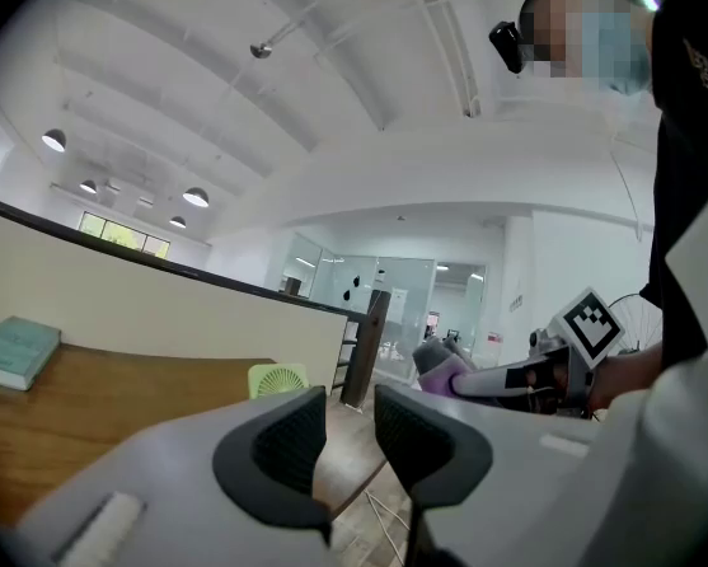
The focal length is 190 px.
Along the camera's viewing axis, the fan at (277, 380) is 0.33 m out.
The camera's distance to the spot at (276, 429) comes out to 0.06 m.
The spot at (228, 182) lies at roughly 4.14 m from the camera.
